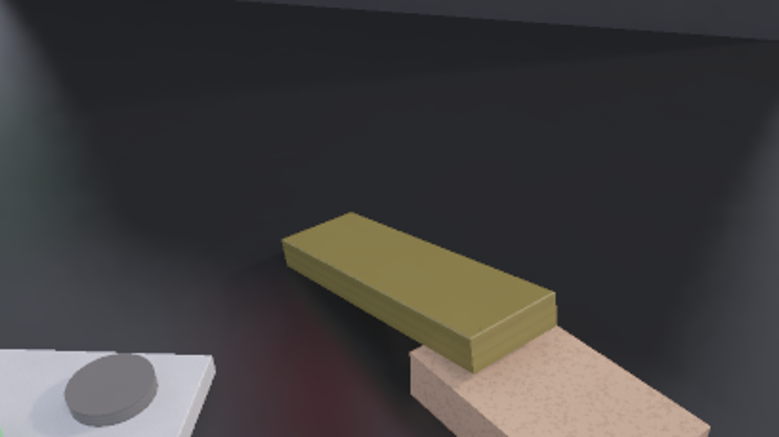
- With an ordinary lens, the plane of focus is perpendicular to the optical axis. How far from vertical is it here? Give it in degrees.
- 31 deg
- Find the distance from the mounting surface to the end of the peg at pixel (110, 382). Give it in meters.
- 0.006 m
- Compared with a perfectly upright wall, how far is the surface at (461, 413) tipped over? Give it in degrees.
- 0 deg
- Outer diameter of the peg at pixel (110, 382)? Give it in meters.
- 0.032 m
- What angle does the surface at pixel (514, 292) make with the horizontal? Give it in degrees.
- 11 deg
